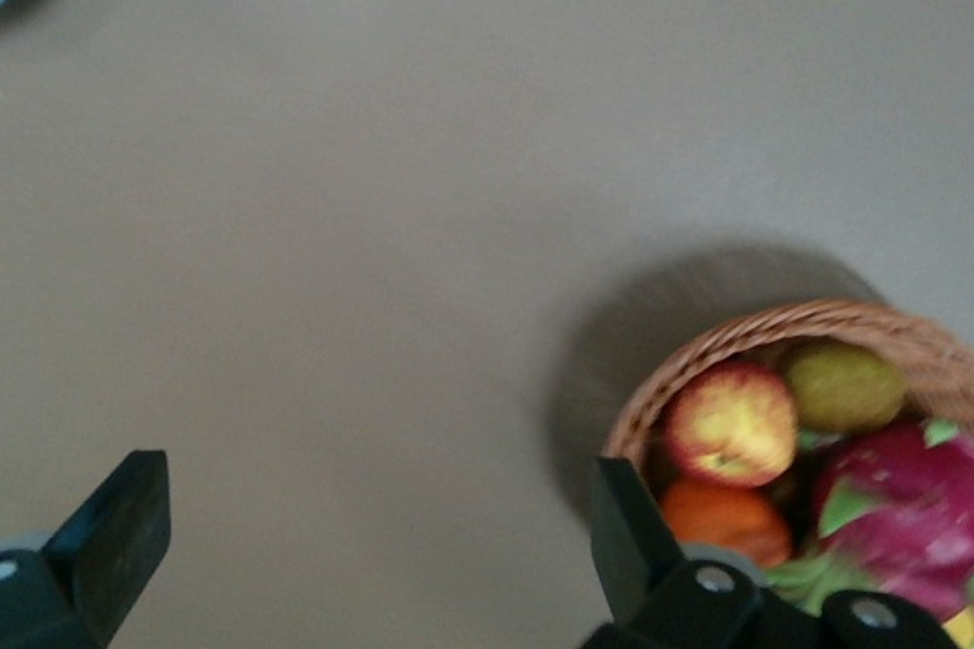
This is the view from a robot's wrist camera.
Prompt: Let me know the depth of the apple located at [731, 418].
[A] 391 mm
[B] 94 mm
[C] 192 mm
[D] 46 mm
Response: A

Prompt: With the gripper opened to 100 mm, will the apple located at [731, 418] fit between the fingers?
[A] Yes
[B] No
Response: A

